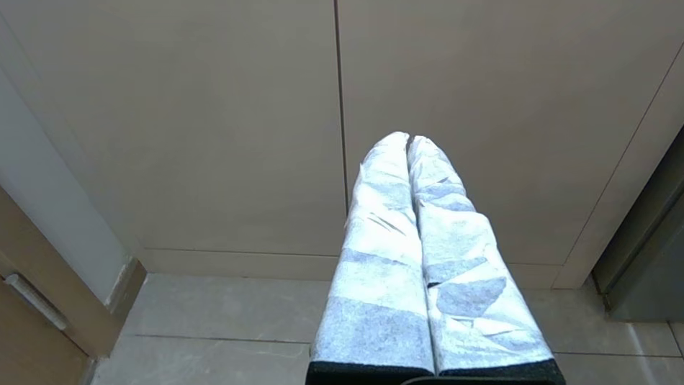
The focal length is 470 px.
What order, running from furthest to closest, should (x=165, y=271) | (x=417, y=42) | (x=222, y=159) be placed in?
1. (x=165, y=271)
2. (x=222, y=159)
3. (x=417, y=42)

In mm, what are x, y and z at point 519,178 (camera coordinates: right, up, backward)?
(307, 25, -801)

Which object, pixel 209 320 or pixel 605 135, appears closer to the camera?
pixel 605 135

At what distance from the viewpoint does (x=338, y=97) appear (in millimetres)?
696

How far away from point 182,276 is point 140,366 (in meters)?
0.211

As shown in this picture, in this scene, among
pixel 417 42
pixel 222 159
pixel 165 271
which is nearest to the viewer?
pixel 417 42

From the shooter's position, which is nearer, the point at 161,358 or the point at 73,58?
the point at 73,58

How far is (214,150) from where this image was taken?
798mm

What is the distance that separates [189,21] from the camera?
2.011 ft

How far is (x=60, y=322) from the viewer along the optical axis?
0.843 metres

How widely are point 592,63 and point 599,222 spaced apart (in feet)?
1.258

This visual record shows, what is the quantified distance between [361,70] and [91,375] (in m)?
0.796

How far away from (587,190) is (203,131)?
66.5cm

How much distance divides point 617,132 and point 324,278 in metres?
0.673

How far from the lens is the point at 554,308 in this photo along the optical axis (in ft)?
3.386

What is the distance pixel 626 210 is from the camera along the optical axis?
0.843 meters

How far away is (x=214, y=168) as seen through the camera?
0.834 metres

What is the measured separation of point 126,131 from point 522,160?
0.648 metres

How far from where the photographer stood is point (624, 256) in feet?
2.968

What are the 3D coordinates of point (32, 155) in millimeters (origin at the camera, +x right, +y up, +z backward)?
(-484, 59, -756)

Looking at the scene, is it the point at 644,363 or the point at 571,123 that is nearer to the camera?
the point at 571,123

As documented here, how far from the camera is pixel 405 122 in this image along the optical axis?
72.2 cm

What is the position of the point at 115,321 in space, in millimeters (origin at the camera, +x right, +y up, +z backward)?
(-471, -268, -1012)
